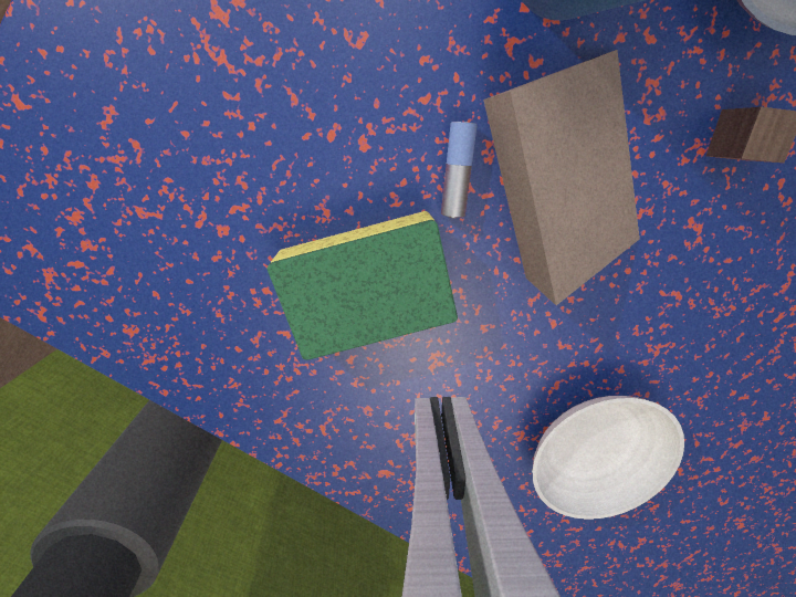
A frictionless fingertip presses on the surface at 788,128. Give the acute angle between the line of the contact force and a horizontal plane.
90°
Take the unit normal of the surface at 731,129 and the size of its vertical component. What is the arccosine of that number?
90°
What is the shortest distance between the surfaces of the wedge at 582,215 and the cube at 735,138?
0.04 metres
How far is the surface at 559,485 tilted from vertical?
45°
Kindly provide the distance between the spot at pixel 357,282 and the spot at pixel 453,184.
0.08 metres
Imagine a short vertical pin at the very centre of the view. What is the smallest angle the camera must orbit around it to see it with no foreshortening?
68°
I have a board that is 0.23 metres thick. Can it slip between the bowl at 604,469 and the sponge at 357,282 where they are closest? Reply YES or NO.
NO
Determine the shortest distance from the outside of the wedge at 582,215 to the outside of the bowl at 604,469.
0.09 metres
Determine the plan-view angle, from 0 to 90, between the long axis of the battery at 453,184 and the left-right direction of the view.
86°
